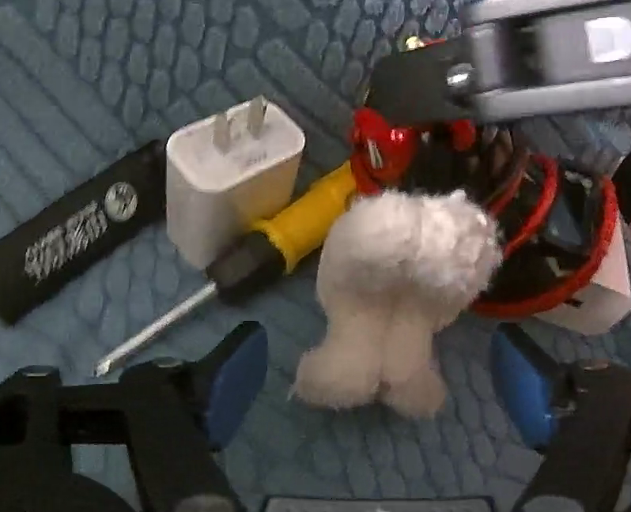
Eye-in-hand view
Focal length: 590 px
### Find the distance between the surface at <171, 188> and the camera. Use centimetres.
18.3

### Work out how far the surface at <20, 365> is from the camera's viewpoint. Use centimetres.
16.4

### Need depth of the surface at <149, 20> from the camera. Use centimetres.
16.5

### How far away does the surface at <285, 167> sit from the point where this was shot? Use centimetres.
18.3

